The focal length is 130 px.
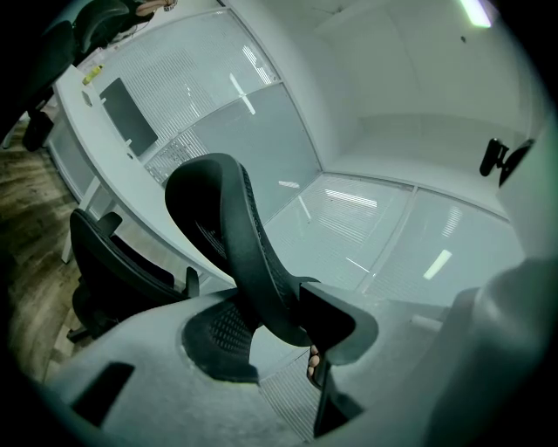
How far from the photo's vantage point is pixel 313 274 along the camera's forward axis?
87.8 cm

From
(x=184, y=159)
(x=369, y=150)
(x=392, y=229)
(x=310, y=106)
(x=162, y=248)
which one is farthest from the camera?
(x=369, y=150)

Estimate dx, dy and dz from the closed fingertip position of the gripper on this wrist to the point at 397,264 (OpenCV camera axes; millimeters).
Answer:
(730, 213, 531)

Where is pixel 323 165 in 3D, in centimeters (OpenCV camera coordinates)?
(60.6, -78.2, 169.8)

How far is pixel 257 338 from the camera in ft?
2.350

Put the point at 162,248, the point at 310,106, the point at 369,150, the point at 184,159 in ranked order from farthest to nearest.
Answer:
the point at 369,150 → the point at 310,106 → the point at 162,248 → the point at 184,159

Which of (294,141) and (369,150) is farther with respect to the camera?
(369,150)

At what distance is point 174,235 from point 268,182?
1036 mm

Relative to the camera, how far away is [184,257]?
2.151 ft

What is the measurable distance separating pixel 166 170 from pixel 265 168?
36.87 inches

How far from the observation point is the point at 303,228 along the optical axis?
1.219 metres

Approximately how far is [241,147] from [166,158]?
0.687 metres

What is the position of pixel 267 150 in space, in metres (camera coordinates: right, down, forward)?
(-0.127, -0.742, 1.272)

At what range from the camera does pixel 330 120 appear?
150.6cm

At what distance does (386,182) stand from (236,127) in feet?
5.169

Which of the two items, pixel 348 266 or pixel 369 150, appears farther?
pixel 369 150

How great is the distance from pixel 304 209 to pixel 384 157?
1.292 meters

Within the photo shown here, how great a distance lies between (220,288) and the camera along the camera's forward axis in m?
1.127

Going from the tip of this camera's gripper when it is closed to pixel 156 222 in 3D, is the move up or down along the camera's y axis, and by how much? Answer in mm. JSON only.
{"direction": "up", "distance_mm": 50}

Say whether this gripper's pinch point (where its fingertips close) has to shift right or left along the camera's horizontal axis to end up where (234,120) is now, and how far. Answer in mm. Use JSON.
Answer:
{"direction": "left", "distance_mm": 419}

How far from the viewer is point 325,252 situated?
3.115 feet

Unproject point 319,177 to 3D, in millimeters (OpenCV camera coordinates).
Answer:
(548, -601, 1705)

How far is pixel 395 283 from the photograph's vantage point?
58.1cm

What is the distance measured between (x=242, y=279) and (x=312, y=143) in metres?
1.819

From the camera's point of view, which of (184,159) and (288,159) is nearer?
(184,159)

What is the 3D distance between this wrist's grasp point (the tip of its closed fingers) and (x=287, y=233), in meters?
1.166

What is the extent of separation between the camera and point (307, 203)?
144.6 centimetres
